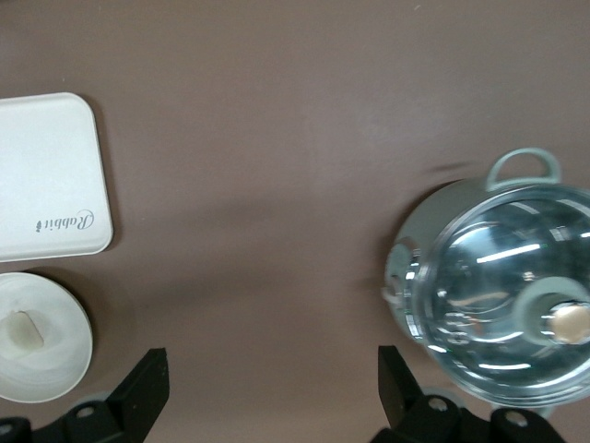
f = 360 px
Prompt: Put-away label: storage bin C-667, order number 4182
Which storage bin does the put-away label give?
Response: The label gives storage bin C-667.

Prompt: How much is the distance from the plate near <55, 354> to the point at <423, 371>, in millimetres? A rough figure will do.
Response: 548 millimetres

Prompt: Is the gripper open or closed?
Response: The gripper is open, with a wide gap between its two black fingers.

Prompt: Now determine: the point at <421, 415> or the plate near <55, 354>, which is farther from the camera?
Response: the plate near <55, 354>

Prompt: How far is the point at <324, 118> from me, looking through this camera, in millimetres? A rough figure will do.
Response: 472 millimetres

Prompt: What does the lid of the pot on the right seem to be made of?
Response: The lid seems to be mostly clear glass.

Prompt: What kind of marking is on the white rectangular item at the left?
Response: It has a small line of dark lettering that appears upside down near its lower edge.

